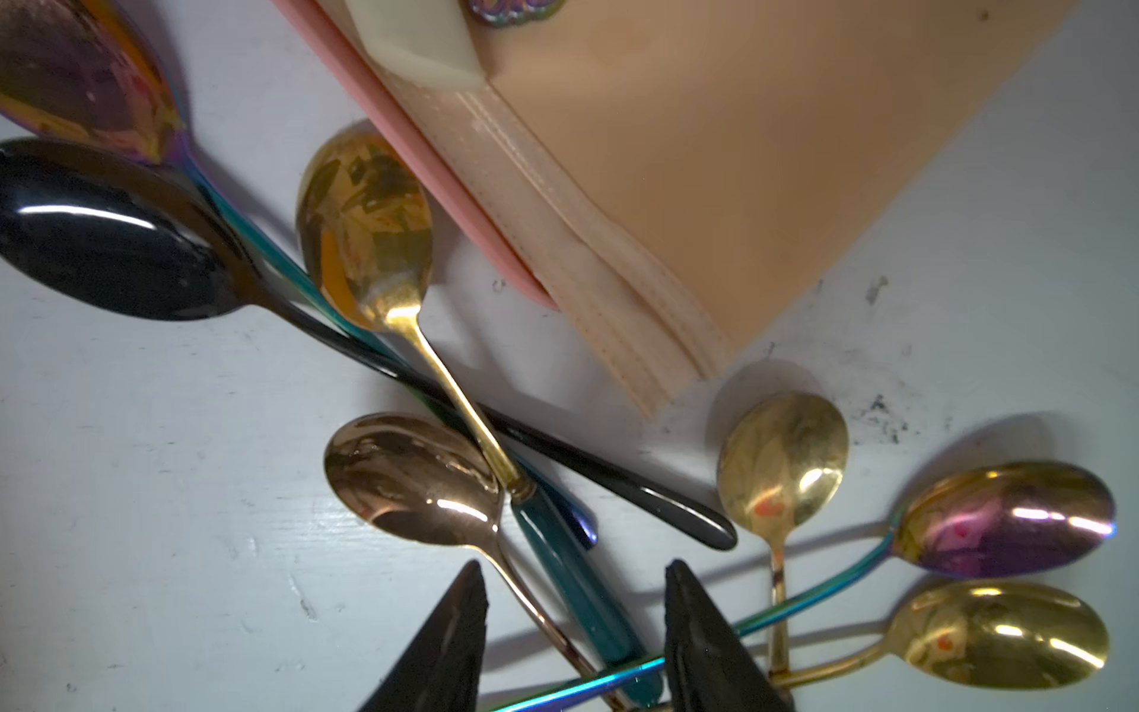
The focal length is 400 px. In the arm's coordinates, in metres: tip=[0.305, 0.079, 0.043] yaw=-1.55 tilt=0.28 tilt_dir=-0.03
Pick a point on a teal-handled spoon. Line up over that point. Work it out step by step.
Teal-handled spoon: at (549, 537)
Going straight down, the gripper lands at: (568, 523)
Error right in the image ~ -0.006 m
Error up in the image ~ -0.003 m
Image right, in the arm's axes = (cos(yaw), sin(yaw)) = (cos(-1.55), sin(-1.55)) = (0.021, -1.000)
Image up, in the arm's axes = (-sin(yaw), cos(yaw)) = (1.000, 0.021)
Move = error right * image right + error up * image up = -0.006 * (0.021, -1.000) + (-0.003) * (1.000, 0.021) = (-0.003, 0.006) m
Target = tip + move = (0.305, 0.079) + (-0.003, 0.006) = (0.302, 0.085) m
Length of the move = sqrt((-0.003)**2 + 0.006**2) = 0.007 m
Lined up before the move (within 0.02 m)? 0.007 < 0.02, so yes
